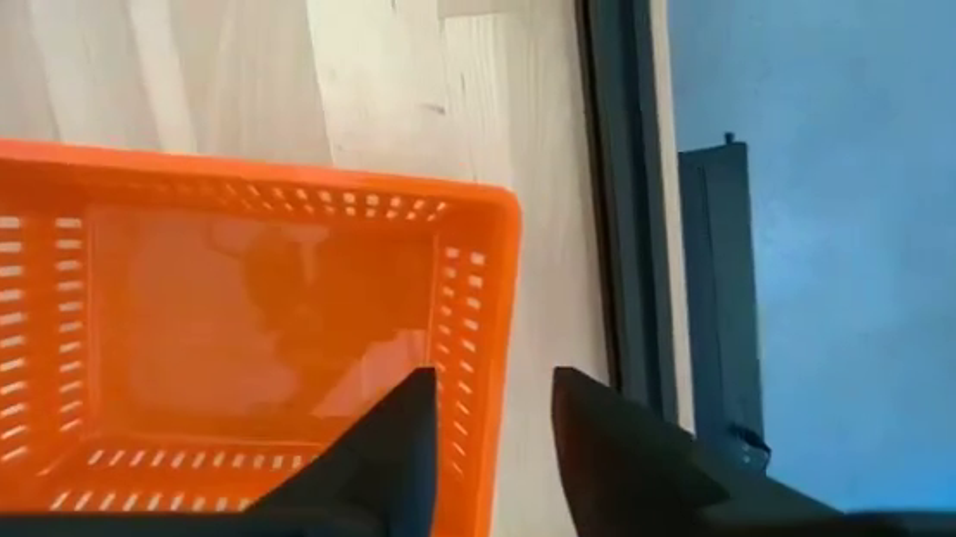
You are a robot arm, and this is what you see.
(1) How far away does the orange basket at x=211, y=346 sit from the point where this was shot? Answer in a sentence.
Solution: It's about 204 mm away.
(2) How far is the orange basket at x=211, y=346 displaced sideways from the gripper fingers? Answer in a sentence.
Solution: It comes to 92 mm to the left.
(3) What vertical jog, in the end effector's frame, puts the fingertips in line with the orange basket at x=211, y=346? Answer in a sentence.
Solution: Go 28 mm down.
